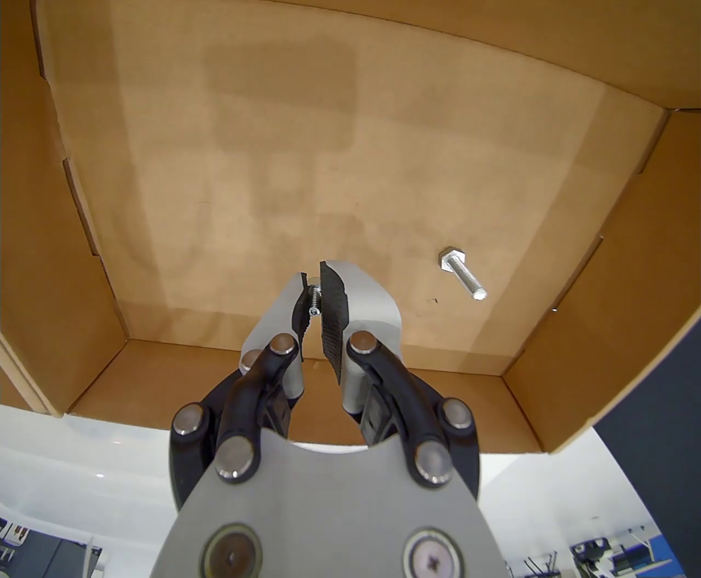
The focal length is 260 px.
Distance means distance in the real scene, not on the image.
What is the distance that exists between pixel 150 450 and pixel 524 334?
409mm

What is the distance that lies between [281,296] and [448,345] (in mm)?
144

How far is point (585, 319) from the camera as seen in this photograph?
0.15m

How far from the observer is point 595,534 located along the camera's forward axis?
2.18m

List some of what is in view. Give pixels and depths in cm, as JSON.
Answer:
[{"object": "loose bolt", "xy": [461, 272], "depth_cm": 14.1}]

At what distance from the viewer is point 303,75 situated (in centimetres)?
11.2

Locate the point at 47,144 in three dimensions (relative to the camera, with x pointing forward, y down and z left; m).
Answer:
(0.118, -0.066, 0.139)

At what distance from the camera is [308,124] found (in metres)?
0.12

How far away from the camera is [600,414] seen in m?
0.14

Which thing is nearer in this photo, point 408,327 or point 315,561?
point 315,561

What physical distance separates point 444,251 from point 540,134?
0.07m

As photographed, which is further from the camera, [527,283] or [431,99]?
[527,283]

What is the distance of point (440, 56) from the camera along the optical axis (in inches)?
4.20

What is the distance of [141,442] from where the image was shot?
0.29m

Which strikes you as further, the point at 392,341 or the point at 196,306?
the point at 196,306

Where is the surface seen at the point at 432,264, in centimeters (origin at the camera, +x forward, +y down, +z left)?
(16.0, -1.0, -5.9)

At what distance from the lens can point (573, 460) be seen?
1.62 meters

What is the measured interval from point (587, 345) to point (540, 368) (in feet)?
0.13
